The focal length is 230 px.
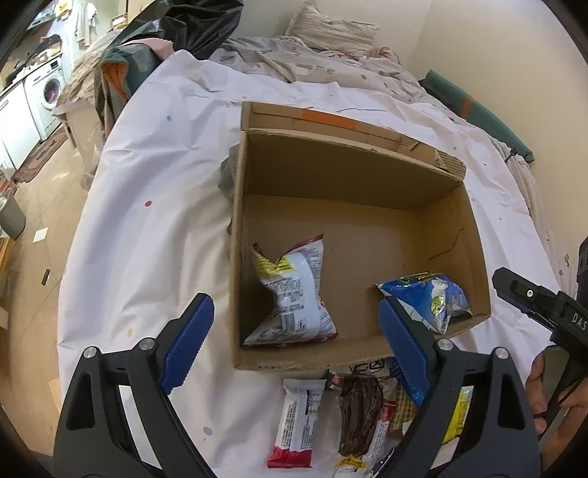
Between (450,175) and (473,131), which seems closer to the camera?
(450,175)

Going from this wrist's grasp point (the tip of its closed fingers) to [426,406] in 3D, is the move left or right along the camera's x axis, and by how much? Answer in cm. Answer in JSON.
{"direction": "right", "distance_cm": 3.6}

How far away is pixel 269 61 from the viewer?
0.647 meters

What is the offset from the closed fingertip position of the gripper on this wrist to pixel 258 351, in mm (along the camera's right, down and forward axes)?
(-29, 57, 31)

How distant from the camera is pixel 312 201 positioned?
0.920 feet

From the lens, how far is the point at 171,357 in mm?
61

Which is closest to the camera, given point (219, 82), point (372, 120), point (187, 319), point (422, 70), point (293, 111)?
point (187, 319)

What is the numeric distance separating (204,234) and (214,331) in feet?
0.386

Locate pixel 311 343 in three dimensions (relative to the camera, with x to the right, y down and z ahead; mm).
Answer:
(16, 105, 203)

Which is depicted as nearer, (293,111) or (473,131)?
(293,111)

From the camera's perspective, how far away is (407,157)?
21.5 centimetres

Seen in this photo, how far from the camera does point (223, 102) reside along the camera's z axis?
0.420 m

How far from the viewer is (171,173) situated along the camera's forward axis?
11.58 inches

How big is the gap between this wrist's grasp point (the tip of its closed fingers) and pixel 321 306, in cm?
7.5

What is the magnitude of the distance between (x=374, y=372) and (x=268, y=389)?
10.7 cm

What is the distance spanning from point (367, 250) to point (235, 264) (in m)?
0.187

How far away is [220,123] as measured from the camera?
1.269 feet

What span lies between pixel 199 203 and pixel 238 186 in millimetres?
150

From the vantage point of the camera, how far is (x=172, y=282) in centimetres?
22.1

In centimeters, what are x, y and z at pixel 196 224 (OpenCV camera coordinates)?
(-12.3, -1.4, 26.4)

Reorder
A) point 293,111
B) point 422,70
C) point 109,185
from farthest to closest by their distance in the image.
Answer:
point 422,70 → point 293,111 → point 109,185

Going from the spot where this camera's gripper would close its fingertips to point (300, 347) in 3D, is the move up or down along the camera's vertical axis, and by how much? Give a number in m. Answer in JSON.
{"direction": "down", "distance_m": 0.066}

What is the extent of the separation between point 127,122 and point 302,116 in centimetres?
29.0

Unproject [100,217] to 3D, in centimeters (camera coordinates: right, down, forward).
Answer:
(-24.5, -2.3, 20.6)

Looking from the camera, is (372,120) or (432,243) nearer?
(432,243)

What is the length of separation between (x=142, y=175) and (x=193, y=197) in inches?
3.41

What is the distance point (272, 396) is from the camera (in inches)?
6.93
